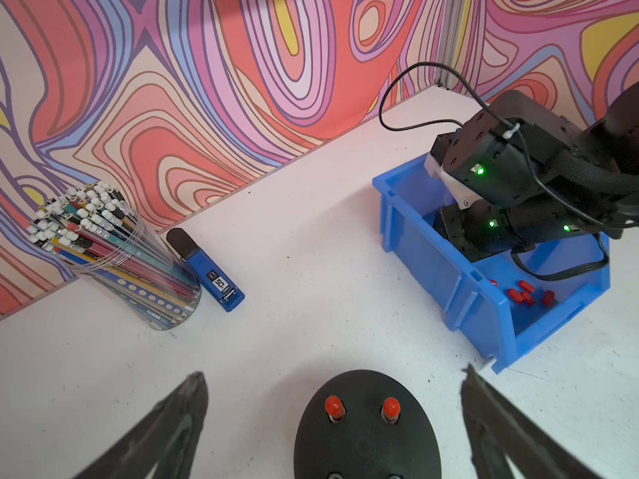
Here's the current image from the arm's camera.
Query: What lateral correction lines the TCP up with the blue plastic bin @ column 422, row 253? Measure in cm.
Result: right by 11.5
Query: How far is the blue plastic bin @ column 422, row 253 beyond where the jaws currently end, along the gripper axis? Measure in cm. Digits only.
Result: 22.7
